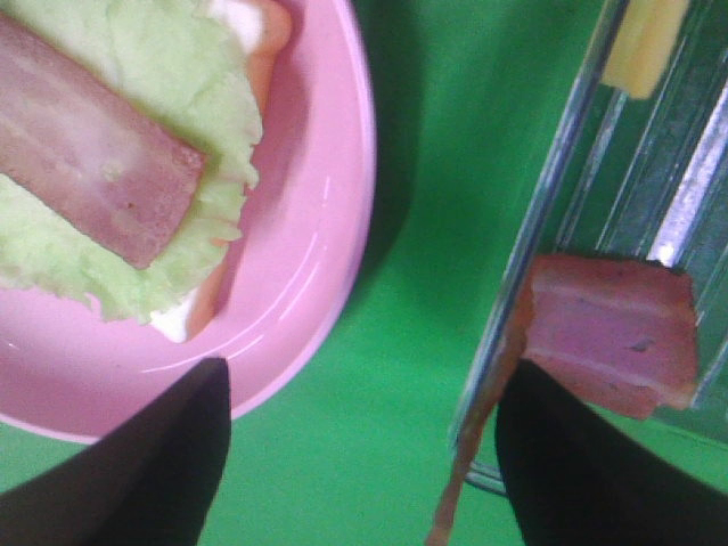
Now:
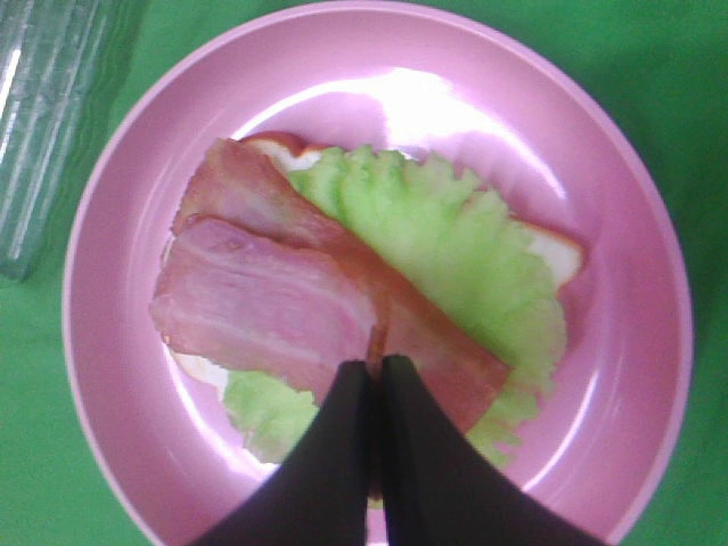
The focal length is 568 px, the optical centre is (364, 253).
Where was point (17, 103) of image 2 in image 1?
out of view
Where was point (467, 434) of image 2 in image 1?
[181, 233]
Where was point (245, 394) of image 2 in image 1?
out of view
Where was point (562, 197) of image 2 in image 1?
out of view
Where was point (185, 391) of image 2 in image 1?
out of view
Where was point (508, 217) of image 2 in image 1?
out of view
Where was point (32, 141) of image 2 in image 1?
out of view
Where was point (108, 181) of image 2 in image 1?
out of view
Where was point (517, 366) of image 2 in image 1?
[217, 152]
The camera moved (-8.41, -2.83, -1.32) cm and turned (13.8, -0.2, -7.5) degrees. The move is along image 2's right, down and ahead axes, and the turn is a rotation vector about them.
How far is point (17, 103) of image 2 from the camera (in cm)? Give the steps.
Same point in image 1: out of view, so can't triangulate
Estimated depth ≈ 24.0 cm
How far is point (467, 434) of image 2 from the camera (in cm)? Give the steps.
Same point in image 1: (181, 233)
Lens distortion: small
With the camera's turn undone = (181, 233) rotated by (-13.8, 0.2, 7.5) degrees = (176, 347)
Shift in x = 176 - 467 = -291 px
Pixels from centre = 176 - 364 = -188 px
Depth = (focal length · move right - pixels from centre · move ahead) / shift = (568 · (-8.41) - (-188) · (-1.32)) / (-291) = (-4776.88 - 248.16) / (-291) = -5025.04 / (-291) = 17.3 cm
